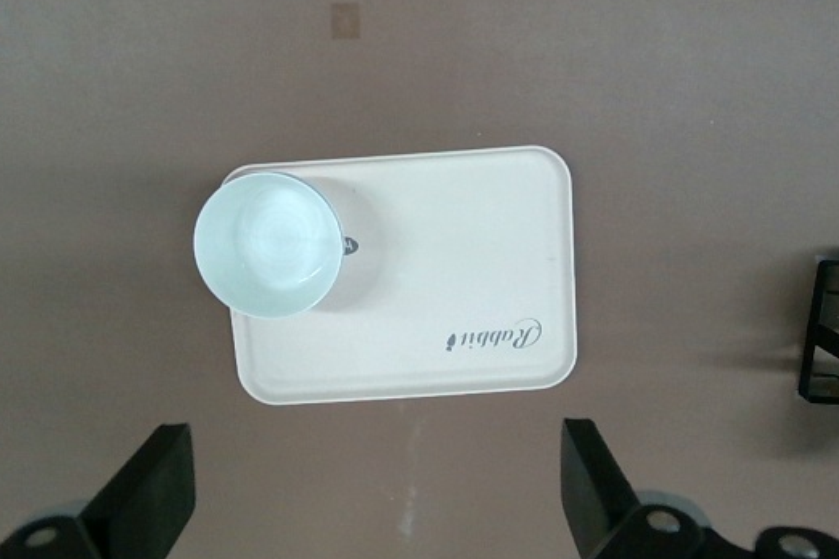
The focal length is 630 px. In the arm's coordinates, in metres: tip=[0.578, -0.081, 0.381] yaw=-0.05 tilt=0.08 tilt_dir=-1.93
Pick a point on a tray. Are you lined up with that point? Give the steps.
Tray: at (447, 273)
Going straight down, the gripper lands at: (418, 198)
Offset right in the picture: about 0.024 m
Offset up in the picture: about -0.069 m
Picture right, in the arm's axes = (cos(yaw), sin(yaw)) = (cos(-0.05), sin(-0.05)) = (0.999, -0.050)
Picture up, in the arm's axes = (-sin(yaw), cos(yaw)) = (0.050, 0.999)
Move = offset right * picture right + offset up * picture up = 0.024 * (0.999, -0.050) + (-0.069) * (0.050, 0.999) = (0.021, -0.070) m
Target = tip + move = (0.578, -0.081) + (0.021, -0.070) = (0.599, -0.151) m
Length of the move = sqrt(0.021^2 + (-0.070)^2) = 0.073 m
Lined up (within 0.02 m)? 0.073 >= 0.02, so no
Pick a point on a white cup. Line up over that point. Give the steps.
White cup: at (272, 241)
Going straight down, the gripper lands at: (418, 198)
Offset right in the picture: about -0.127 m
Offset up in the picture: about -0.033 m
Picture right, in the arm's axes = (cos(yaw), sin(yaw)) = (cos(-0.05), sin(-0.05)) = (0.999, -0.050)
Picture up, in the arm's axes = (-sin(yaw), cos(yaw)) = (0.050, 0.999)
Move = offset right * picture right + offset up * picture up = -0.127 * (0.999, -0.050) + (-0.033) * (0.050, 0.999) = (-0.129, -0.027) m
Target = tip + move = (0.578, -0.081) + (-0.129, -0.027) = (0.449, -0.108) m
Length of the move = sqrt((-0.129)^2 + (-0.027)^2) = 0.132 m
Lined up to begin with (within 0.02 m)? 0.132 >= 0.02, so no
